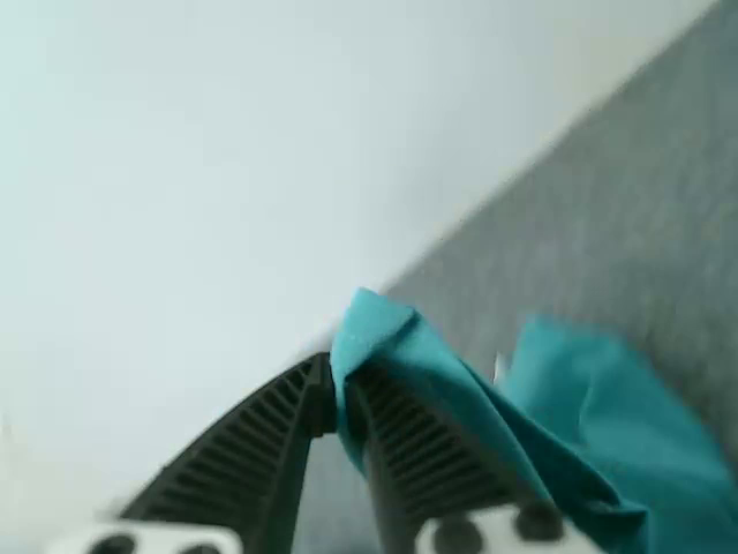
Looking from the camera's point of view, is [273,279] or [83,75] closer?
[83,75]

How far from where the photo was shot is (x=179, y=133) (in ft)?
1.513

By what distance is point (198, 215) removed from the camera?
1.669 ft

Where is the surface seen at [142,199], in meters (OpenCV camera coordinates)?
(-0.208, -0.073, 0.482)

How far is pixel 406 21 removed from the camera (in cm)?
47.6

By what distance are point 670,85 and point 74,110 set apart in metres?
0.561

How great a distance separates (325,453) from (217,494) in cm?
43.9

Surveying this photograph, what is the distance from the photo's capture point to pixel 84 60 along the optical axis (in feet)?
1.341

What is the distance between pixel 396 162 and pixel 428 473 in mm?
486

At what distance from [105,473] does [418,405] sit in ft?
2.087

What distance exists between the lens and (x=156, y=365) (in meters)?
0.564

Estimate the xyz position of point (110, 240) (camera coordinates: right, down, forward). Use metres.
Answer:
(-0.241, -0.035, 0.489)

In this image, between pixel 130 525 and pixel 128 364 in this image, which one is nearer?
pixel 130 525

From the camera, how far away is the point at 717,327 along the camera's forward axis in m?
0.374

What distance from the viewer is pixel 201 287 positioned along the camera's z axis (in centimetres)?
54.3

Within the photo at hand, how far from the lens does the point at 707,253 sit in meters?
0.410

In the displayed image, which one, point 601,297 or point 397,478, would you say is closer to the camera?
point 397,478
